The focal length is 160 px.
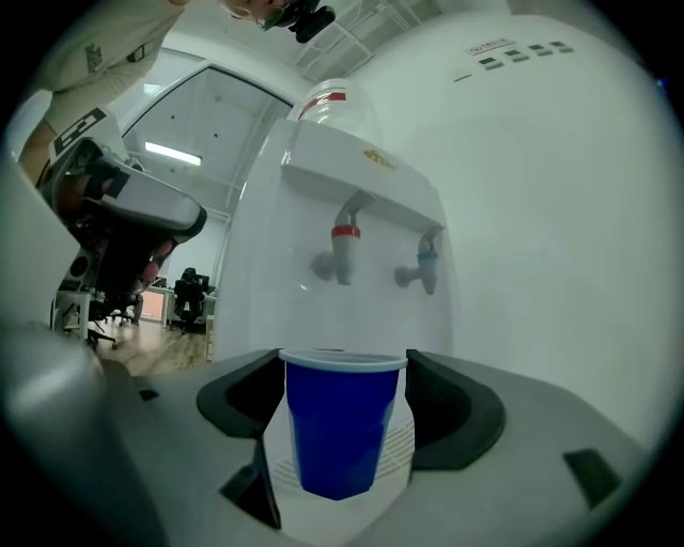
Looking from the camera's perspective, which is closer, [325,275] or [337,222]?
[337,222]

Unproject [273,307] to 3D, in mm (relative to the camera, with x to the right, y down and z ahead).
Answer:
(-62, 31, 135)

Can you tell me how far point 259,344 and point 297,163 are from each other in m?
0.172

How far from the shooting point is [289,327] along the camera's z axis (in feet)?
0.450

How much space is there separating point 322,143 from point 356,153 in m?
0.046

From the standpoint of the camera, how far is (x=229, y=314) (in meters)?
0.102

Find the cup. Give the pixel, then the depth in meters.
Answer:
[342,422], 0.056 meters

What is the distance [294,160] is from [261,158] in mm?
33

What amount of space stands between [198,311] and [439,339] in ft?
13.387

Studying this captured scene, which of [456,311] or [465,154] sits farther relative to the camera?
[465,154]

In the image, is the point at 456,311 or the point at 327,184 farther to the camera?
the point at 456,311

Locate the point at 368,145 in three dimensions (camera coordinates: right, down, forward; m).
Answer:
(0.036, -0.182, 0.195)

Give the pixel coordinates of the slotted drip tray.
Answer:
[403,449]

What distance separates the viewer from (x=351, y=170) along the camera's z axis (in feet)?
0.547

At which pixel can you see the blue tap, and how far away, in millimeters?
[425,264], 173 millimeters

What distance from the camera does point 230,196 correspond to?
319.6 centimetres

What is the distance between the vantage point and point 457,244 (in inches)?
12.14

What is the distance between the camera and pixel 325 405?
5.8 cm

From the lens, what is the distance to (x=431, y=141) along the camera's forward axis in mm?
390

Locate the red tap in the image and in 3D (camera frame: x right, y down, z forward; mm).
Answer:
(344, 248), at (1, -18, 122)

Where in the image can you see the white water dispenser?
(353, 213)

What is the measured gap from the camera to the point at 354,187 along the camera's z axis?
6.53 inches
